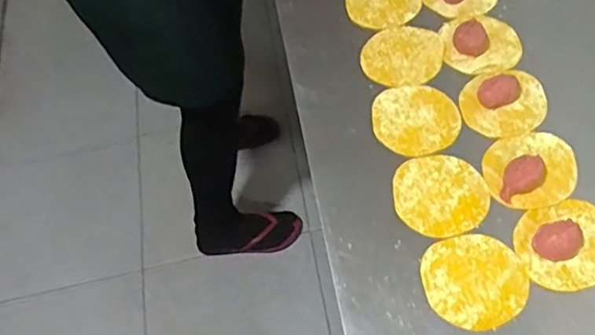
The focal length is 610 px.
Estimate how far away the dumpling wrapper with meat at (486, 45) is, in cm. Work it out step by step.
Edge pixels: (443, 45), (522, 45)
Real size ≈ 8.2 cm
Size in the image = 522 - 443 = 79 px
Depth = focal length × real size / size in the image = 610 × 8.2 / 79 = 63.3 cm
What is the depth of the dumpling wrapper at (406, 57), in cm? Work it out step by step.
Edge pixels: (359, 56), (443, 56)
Real size ≈ 8.7 cm
Size in the image = 443 - 359 = 84 px
Depth = focal length × real size / size in the image = 610 × 8.7 / 84 = 63.2 cm
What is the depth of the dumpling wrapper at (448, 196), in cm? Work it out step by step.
Edge pixels: (392, 196), (491, 196)
Real size ≈ 8.8 cm
Size in the image = 491 - 392 = 99 px
Depth = focal length × real size / size in the image = 610 × 8.8 / 99 = 54.2 cm
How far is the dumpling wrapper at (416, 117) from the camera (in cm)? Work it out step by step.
Edge pixels: (371, 122), (461, 122)
Real size ≈ 8.8 cm
Size in the image = 461 - 371 = 90 px
Depth = focal length × real size / size in the image = 610 × 8.8 / 90 = 59.6 cm
